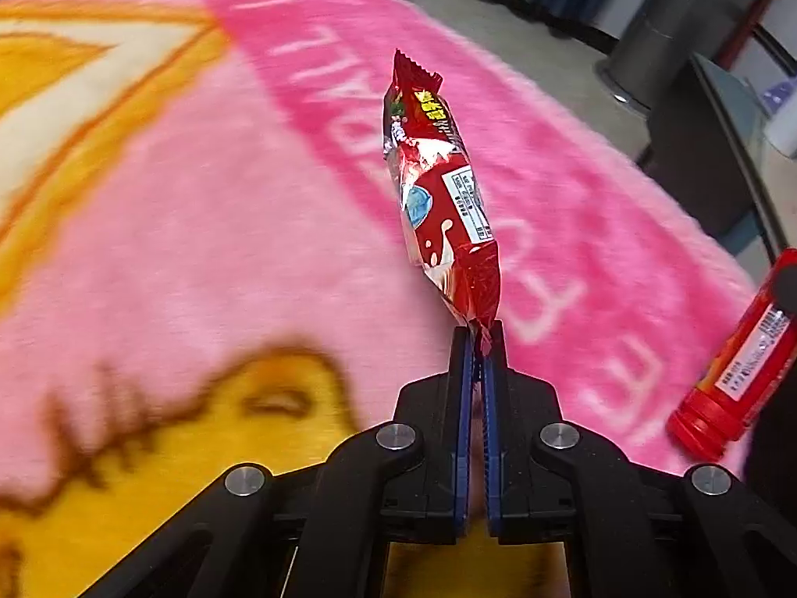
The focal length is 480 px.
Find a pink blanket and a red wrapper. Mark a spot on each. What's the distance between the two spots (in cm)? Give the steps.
Pink blanket: at (126, 255), depth ≈ 14.3 cm
Red wrapper: at (447, 230), depth ≈ 12.9 cm
Gap in the image plane ≈ 12.0 cm
Depth gap = 14.3 - 12.9 = 1.4 cm
Total distance = √(gap in the image plane² + depth gap²) = √(12.0² + 1.4²) = 12.1 cm
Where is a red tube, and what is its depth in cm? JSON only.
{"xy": [746, 371], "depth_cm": 16.7}
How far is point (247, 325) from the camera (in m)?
0.149
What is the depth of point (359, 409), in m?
0.146
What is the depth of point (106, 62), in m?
0.197
